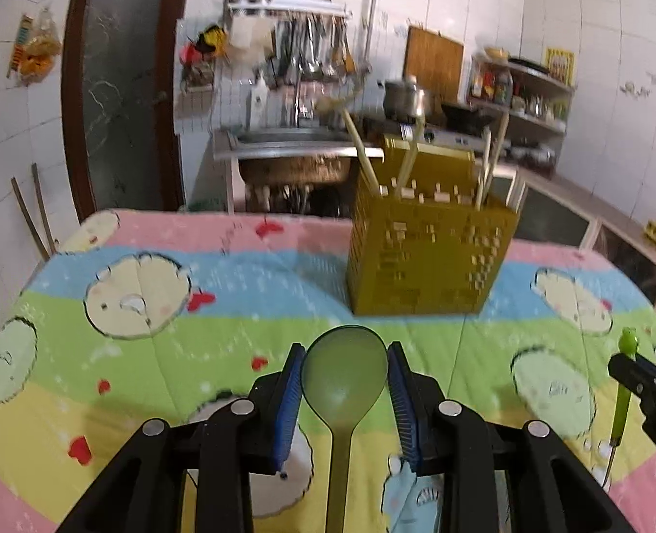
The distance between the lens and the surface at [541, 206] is 1.29 m.
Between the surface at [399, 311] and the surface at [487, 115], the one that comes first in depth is the surface at [399, 311].
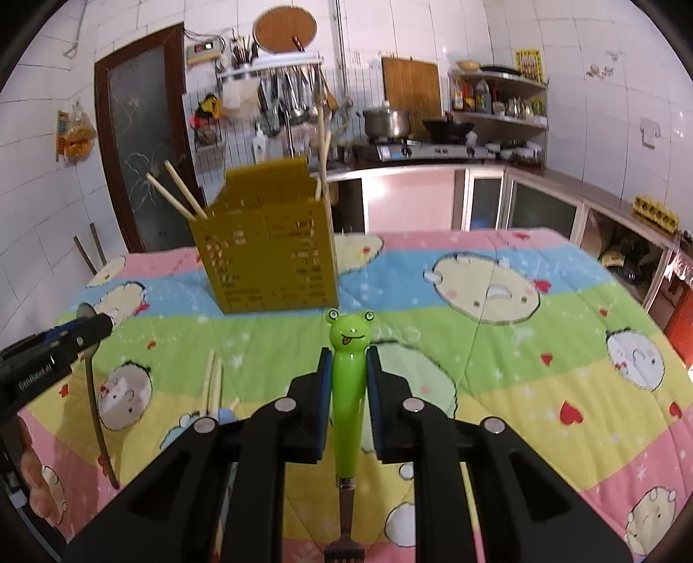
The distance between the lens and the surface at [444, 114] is 1.52 m.
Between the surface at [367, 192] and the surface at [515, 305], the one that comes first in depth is the surface at [515, 305].
